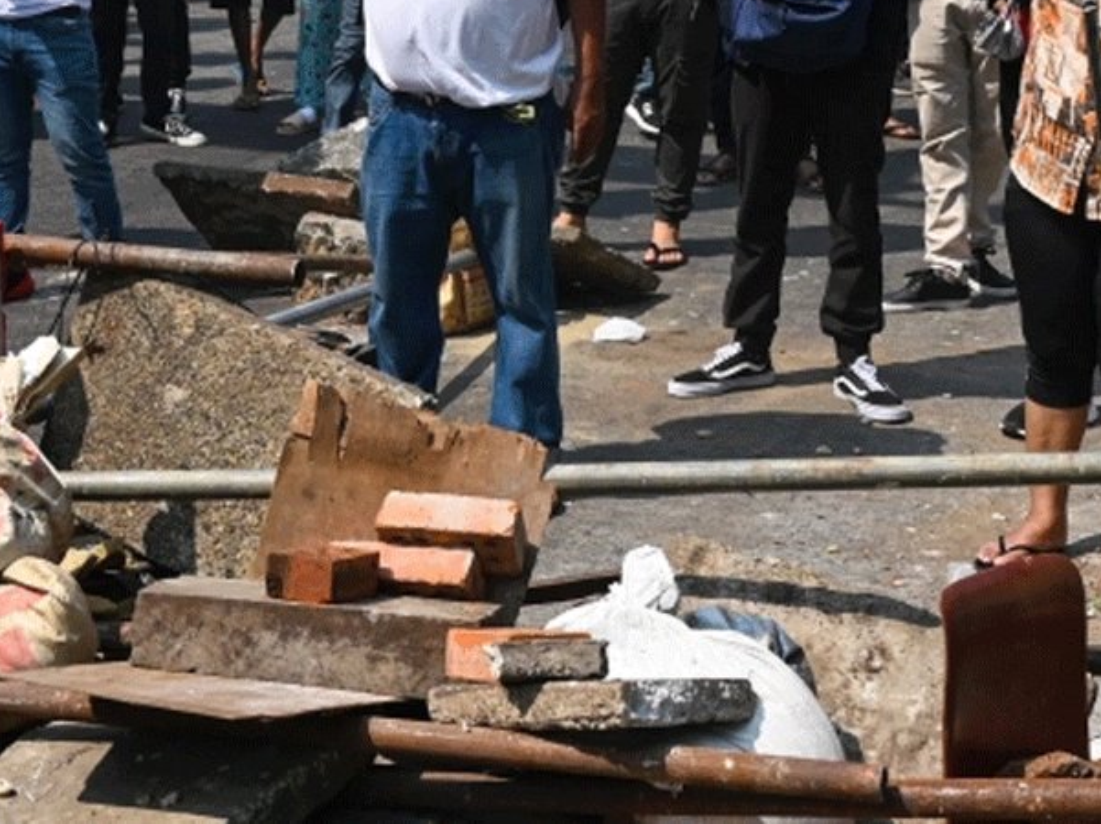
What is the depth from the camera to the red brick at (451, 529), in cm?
488.3
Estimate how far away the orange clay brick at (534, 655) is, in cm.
438.3
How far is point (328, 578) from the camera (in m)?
4.746
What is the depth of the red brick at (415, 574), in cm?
480.9
